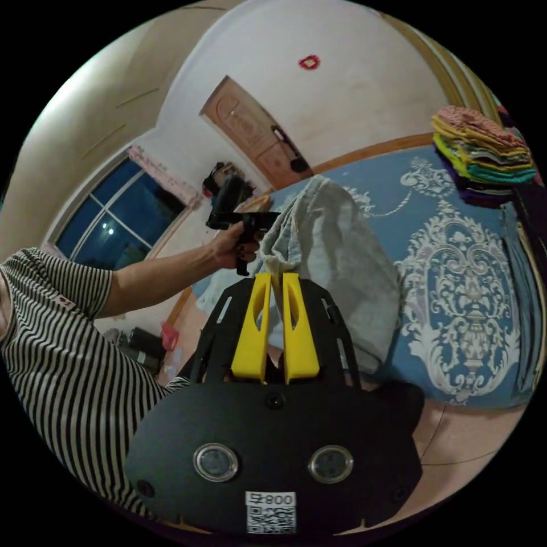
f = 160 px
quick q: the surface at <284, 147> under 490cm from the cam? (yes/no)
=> Yes.
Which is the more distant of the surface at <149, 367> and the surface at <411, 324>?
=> The surface at <149, 367>, by depth.
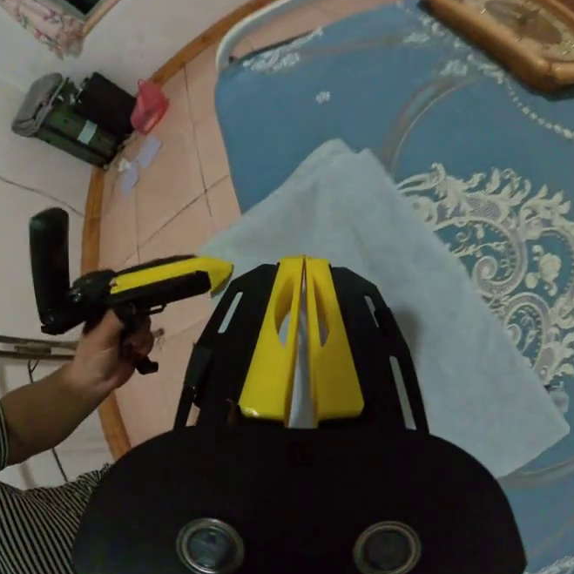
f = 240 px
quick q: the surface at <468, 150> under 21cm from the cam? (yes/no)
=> No.
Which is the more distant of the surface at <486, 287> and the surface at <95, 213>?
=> The surface at <95, 213>, by depth.
